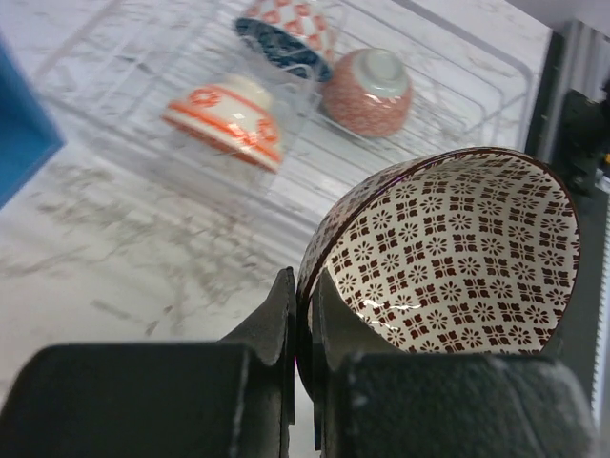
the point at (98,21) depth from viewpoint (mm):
442
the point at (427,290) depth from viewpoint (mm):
180
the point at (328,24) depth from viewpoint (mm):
376
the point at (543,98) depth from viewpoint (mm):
599
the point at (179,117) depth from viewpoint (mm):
285
